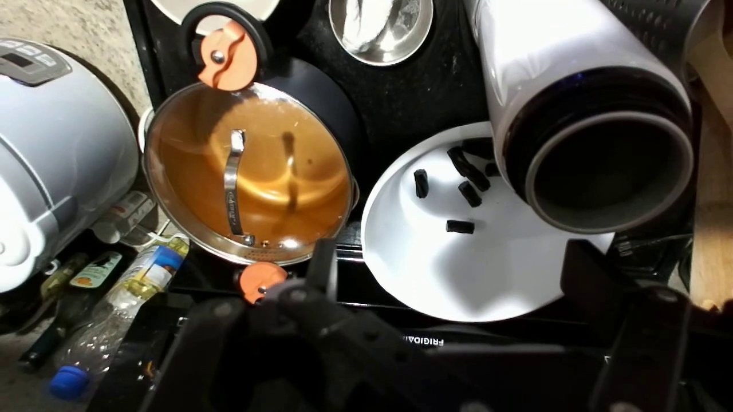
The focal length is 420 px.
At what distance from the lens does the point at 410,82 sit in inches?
20.56

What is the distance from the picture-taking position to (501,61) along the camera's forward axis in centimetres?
19.5

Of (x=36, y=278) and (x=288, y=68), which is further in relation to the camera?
(x=36, y=278)

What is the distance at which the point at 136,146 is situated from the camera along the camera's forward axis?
0.63 metres

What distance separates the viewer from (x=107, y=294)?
0.68 metres

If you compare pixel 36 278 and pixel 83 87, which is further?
pixel 36 278

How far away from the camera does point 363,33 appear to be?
0.44m

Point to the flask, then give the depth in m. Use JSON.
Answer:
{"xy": [550, 46], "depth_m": 0.170}

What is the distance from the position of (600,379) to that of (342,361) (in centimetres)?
5.0

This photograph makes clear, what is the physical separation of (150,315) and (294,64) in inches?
15.19

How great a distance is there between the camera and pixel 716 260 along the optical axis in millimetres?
270

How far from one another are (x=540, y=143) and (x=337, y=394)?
10.7 cm

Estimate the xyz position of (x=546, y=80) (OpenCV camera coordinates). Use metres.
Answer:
(0.065, -0.047, 0.156)

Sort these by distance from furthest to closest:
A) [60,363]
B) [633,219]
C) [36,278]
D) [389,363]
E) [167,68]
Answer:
[36,278] > [60,363] > [167,68] > [633,219] > [389,363]

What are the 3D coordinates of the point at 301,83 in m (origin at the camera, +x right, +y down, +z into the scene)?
(-0.071, -0.130, 0.440)

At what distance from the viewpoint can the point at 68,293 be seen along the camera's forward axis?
26.96 inches

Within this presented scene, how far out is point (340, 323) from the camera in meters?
0.10

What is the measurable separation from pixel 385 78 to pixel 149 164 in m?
0.29
